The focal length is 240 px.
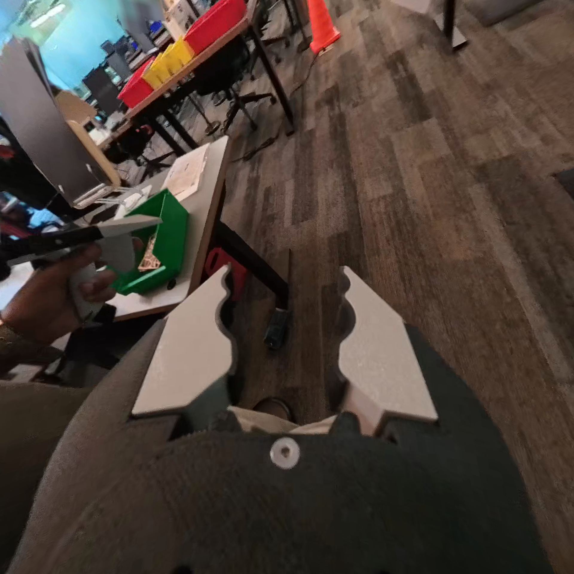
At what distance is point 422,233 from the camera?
1163 millimetres

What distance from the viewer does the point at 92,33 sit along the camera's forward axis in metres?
4.437

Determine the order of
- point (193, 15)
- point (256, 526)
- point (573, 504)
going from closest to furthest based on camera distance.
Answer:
point (256, 526) → point (573, 504) → point (193, 15)

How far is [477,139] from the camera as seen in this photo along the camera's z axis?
4.099ft

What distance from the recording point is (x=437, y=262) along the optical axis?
1.071 metres

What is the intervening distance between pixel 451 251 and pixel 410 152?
72.7 cm

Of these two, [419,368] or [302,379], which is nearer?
[419,368]

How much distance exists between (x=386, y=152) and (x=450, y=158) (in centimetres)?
37.0

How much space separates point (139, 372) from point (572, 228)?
1.413 meters

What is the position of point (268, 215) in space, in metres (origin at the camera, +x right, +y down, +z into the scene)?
(-0.140, -0.524, 1.776)

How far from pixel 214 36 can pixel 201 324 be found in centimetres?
228.0

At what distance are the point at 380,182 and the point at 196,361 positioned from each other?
159.9 cm

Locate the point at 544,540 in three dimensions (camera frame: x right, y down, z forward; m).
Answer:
(0.678, 0.666, 0.633)

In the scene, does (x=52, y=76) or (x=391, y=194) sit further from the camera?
(x=52, y=76)

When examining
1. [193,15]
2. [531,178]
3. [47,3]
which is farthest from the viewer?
[47,3]

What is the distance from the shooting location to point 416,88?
164.3cm

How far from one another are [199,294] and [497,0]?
114.28 inches

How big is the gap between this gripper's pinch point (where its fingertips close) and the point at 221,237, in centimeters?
84.1

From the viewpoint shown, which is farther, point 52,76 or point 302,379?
point 52,76

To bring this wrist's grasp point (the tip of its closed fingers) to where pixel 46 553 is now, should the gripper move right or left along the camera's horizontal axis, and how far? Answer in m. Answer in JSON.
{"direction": "left", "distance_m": 0.041}

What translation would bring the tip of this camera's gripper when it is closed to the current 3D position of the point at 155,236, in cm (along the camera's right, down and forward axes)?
(-35.3, -12.1, 49.6)

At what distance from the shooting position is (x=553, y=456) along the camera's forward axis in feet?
2.257

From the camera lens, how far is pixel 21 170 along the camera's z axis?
4.203 ft

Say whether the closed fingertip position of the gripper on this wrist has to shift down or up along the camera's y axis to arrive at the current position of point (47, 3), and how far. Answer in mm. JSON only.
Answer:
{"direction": "up", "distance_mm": 4722}

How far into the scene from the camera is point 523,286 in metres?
0.892

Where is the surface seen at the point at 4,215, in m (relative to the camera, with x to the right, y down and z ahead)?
(-2.850, -0.717, 2.431)

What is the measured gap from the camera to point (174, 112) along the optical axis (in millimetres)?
4197
